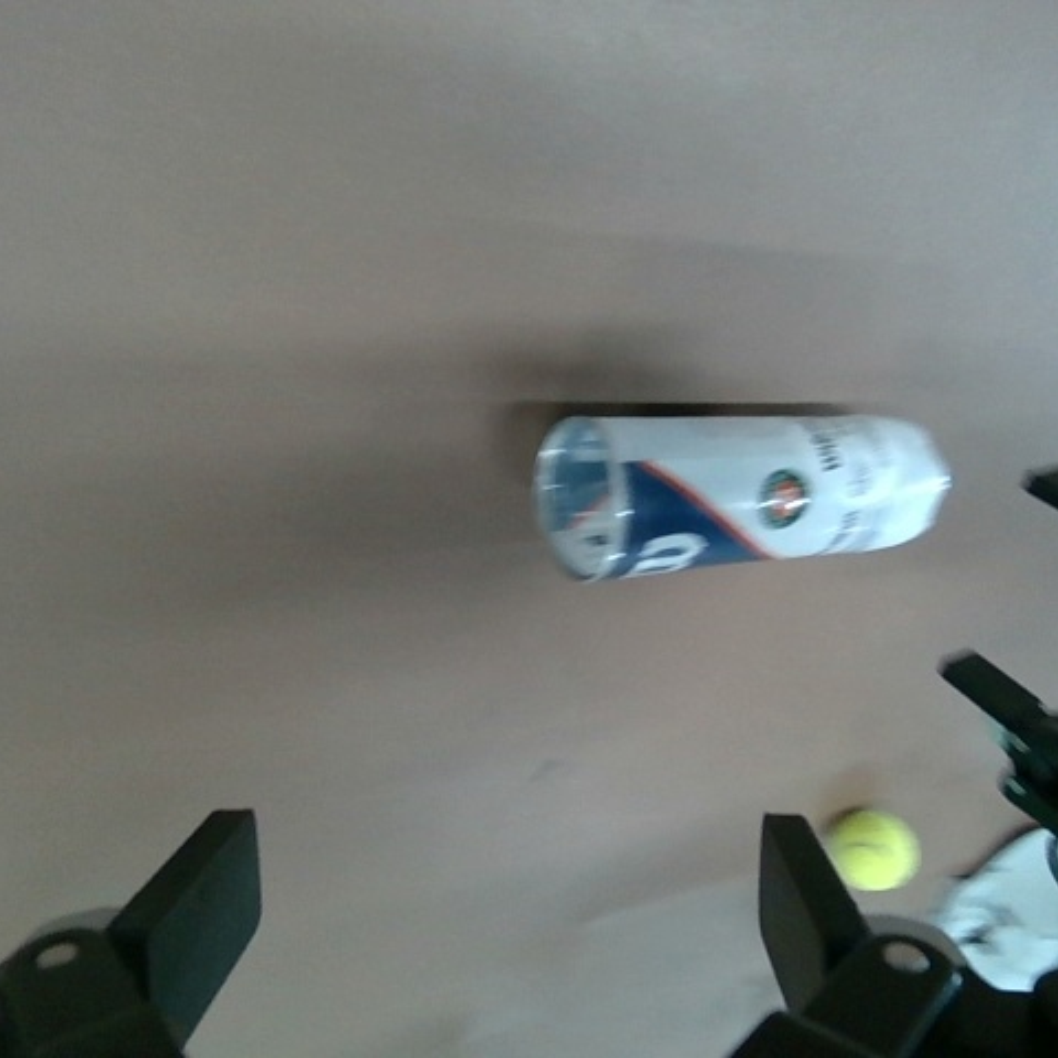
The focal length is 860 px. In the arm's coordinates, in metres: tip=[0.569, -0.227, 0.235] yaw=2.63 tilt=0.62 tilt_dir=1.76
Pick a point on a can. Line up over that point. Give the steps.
Can: at (640, 497)
Going straight down, the gripper lands at: (287, 412)
Error right in the image ≈ 0.132 m
Error up in the image ≈ -0.041 m
Image right, in the arm's axes = (cos(yaw), sin(yaw)) = (cos(2.63), sin(2.63)) = (-0.872, 0.490)
Image up, in the arm's axes = (-sin(yaw), cos(yaw)) = (-0.490, -0.872)
Move = error right * image right + error up * image up = 0.132 * (-0.872, 0.490) + (-0.041) * (-0.490, -0.872) = (-0.095, 0.100) m
Target = tip + move = (0.569, -0.227) + (-0.095, 0.100) = (0.474, -0.127) m
Distance to move = sqrt((-0.095)^2 + 0.100^2) = 0.138 m
Lined up before moving (within 0.02 m)? 0.138 >= 0.02, so no
